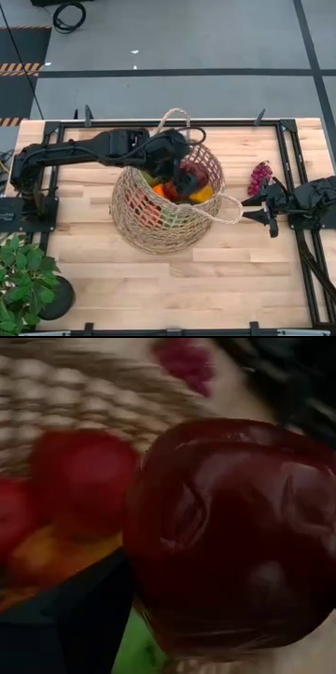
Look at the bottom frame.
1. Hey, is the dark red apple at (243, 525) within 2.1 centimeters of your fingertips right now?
No
